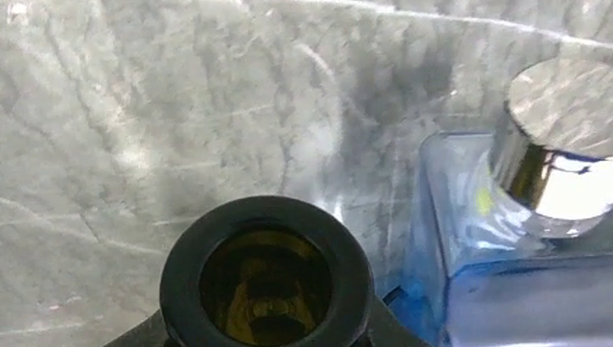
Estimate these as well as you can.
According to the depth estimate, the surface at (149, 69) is 14.8 cm from the camera.
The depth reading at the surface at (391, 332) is 10.1 cm.
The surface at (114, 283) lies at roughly 19.8 cm from the camera.
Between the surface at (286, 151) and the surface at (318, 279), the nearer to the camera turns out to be the surface at (318, 279).
